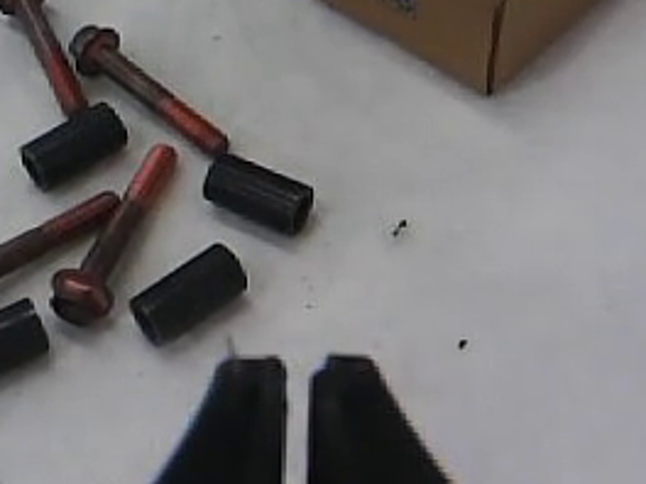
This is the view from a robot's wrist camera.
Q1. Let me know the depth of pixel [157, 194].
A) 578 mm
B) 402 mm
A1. B) 402 mm

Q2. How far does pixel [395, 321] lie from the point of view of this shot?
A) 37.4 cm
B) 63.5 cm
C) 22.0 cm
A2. A) 37.4 cm

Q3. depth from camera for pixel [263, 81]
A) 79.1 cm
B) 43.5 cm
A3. B) 43.5 cm

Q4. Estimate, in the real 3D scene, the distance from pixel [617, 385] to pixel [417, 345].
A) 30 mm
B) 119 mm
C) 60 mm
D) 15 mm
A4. C) 60 mm

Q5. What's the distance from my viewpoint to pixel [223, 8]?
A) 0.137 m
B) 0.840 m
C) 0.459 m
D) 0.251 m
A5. C) 0.459 m

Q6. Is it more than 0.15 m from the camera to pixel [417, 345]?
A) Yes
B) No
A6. A) Yes

